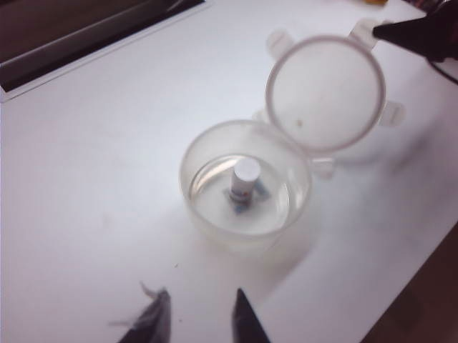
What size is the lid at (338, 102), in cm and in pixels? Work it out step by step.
Actual span ≈ 14.2 cm
Endpoints: (281, 56), (370, 127)
Span in the image = √((370 - 281)² + (127 - 56)²) = 114 px
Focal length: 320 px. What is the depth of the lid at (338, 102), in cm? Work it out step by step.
Distance from the camera = focal length · actual span / span in the image = 320 · 14.2 / 114 = 39.9 cm
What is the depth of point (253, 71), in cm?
54.0
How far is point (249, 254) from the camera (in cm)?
40.3
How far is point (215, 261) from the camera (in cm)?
39.5
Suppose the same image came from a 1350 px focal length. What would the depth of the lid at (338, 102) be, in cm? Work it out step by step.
Distance from the camera = focal length · actual span / span in the image = 1350 · 14.2 / 114 = 168.2 cm
